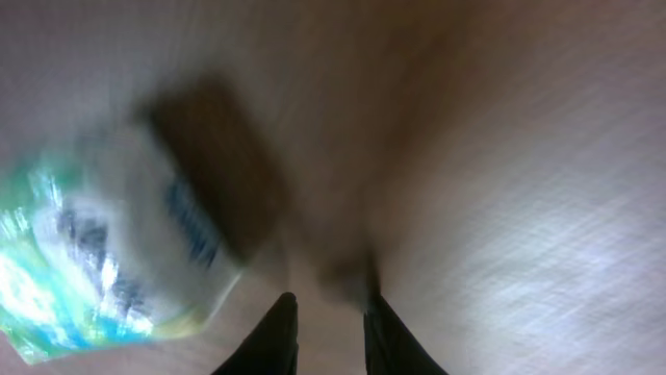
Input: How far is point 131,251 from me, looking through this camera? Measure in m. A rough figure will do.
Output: 0.08 m
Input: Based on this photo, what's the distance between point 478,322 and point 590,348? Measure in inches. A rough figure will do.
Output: 1 in
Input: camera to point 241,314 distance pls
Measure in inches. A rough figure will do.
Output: 5 in
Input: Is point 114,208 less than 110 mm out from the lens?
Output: Yes
